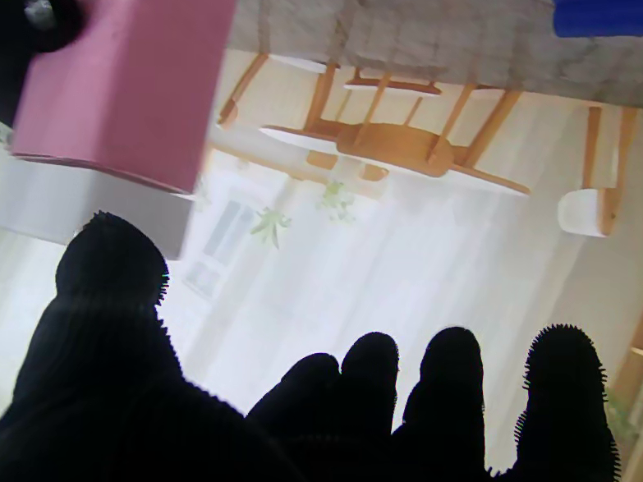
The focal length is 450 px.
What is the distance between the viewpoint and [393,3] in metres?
0.390

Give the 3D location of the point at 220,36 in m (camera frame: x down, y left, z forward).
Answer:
(-0.095, 0.047, 0.209)

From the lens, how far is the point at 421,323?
1.571 feet

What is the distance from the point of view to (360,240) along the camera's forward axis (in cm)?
55.1

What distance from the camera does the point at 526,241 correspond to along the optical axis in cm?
45.3

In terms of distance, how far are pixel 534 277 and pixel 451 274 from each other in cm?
8.2

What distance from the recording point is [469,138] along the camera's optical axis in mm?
520

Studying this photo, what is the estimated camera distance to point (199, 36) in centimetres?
20.0

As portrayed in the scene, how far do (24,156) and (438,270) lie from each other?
39.8 cm

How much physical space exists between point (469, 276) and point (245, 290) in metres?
0.305

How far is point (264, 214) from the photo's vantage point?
2.142ft

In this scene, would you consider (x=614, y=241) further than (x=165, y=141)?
Yes

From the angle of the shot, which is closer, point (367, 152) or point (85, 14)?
point (85, 14)

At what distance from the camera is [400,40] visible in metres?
0.473

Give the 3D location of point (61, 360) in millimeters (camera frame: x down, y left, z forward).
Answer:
(17, 36, 63)

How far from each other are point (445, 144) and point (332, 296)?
228 millimetres

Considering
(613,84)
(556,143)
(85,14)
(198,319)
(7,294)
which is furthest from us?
(7,294)

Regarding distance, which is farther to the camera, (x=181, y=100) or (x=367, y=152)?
(x=367, y=152)

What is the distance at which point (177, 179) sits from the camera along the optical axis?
19.8cm

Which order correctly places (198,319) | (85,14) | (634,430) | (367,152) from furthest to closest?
(198,319) → (367,152) → (634,430) → (85,14)

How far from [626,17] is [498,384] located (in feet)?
1.035

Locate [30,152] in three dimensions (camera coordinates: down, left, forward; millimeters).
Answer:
(-37, 121, 188)

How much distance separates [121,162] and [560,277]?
401 millimetres
